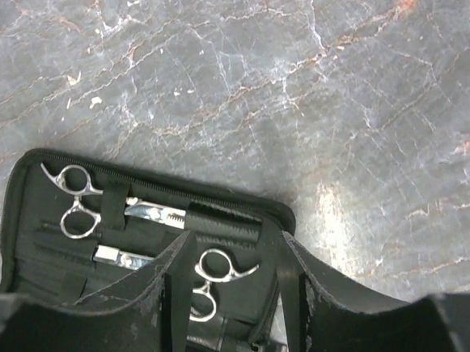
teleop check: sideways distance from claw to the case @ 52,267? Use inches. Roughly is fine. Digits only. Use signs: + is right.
-6
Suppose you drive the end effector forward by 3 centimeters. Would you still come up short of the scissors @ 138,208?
Yes
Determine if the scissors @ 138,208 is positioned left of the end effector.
Yes
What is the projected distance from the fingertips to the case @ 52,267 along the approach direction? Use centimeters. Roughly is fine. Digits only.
4
